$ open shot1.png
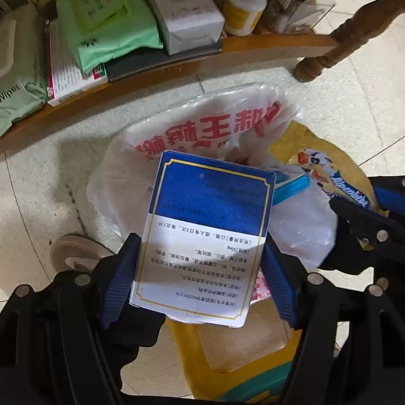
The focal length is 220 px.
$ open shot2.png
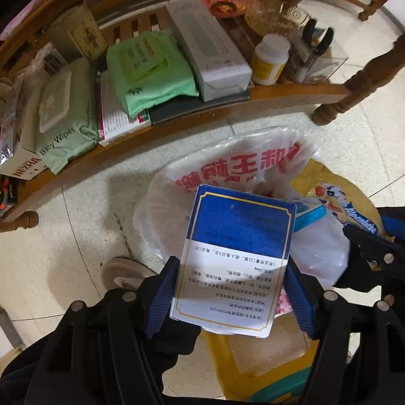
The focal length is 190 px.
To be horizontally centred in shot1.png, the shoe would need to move right.
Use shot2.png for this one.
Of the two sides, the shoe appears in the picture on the left.
